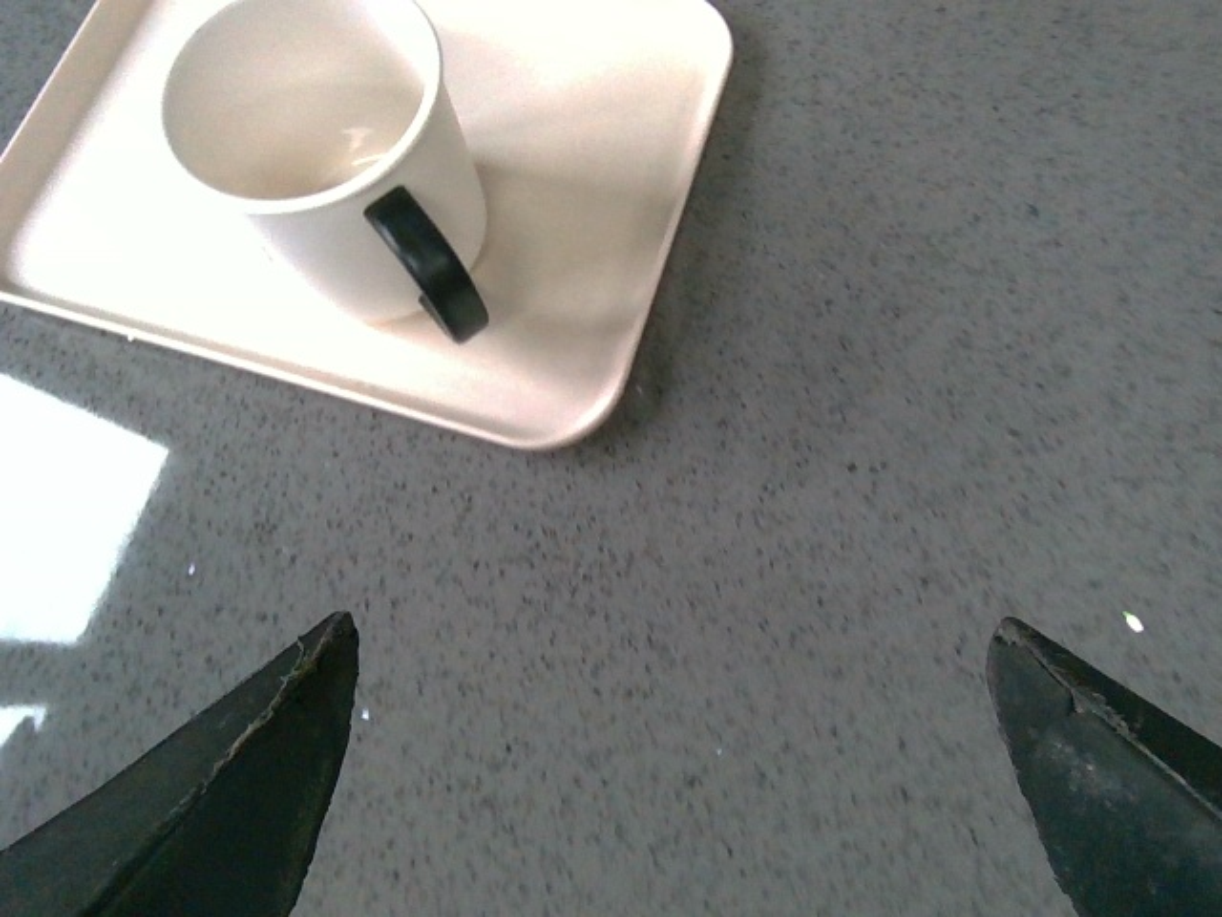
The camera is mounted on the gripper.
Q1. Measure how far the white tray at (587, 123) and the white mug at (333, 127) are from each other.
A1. approx. 10.7 cm

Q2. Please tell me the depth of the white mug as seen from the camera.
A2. approx. 30.0 cm

